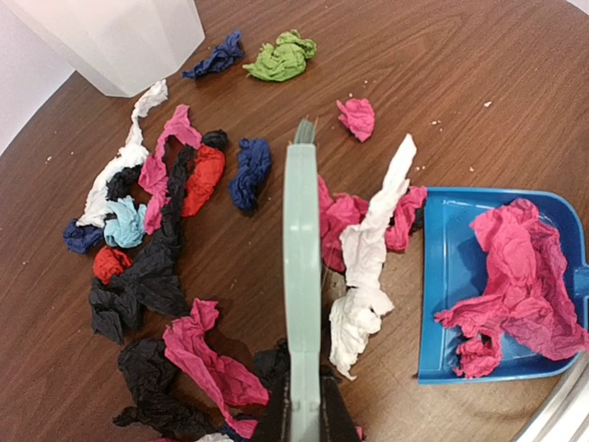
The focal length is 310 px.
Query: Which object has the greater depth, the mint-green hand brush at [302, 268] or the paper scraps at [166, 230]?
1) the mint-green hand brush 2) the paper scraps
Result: 2
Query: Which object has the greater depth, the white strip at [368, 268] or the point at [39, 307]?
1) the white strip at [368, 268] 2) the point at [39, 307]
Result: 2
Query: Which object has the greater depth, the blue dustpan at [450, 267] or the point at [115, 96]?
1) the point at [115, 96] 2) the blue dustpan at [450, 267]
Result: 1
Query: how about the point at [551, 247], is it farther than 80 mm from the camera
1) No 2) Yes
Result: 2
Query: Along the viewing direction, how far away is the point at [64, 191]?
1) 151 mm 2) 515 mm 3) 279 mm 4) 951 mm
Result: 3
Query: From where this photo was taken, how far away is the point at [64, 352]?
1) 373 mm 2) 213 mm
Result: 2
